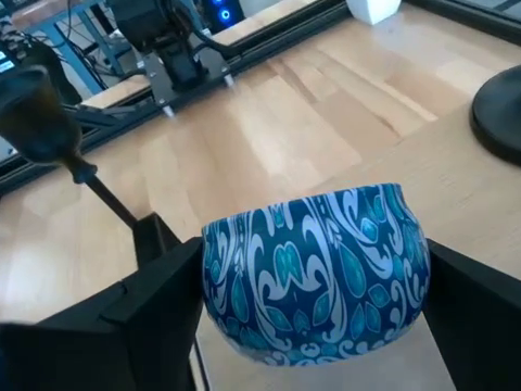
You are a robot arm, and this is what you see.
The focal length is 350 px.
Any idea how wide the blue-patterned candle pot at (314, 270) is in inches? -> 1.4 in
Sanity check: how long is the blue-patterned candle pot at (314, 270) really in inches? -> 2.3 in
